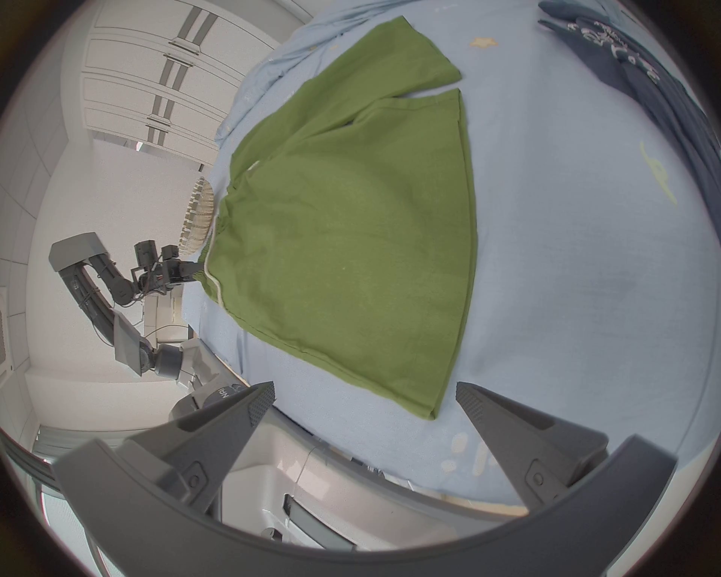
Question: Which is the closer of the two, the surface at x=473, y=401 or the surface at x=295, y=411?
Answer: surface at x=473, y=401

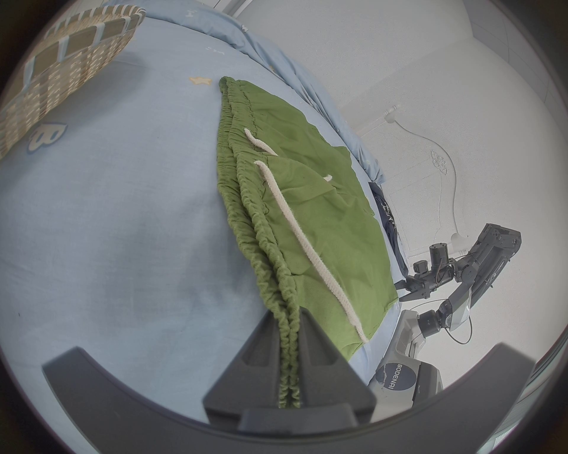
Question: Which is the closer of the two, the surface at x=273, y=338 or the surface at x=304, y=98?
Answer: surface at x=273, y=338

